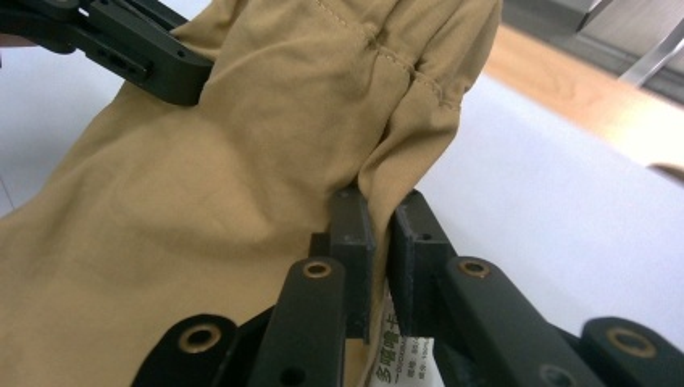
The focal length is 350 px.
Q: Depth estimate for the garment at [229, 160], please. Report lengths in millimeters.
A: Roughly 113 millimeters.
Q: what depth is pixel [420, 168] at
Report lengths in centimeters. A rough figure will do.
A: It's 10 centimeters away.
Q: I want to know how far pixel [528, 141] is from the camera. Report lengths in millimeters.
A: 226 millimeters from the camera.
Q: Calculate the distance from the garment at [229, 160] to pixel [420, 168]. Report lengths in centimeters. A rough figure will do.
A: They're about 6 centimeters apart.
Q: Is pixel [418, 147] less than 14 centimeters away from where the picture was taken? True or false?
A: True
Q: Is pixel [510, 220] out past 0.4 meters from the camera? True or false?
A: False
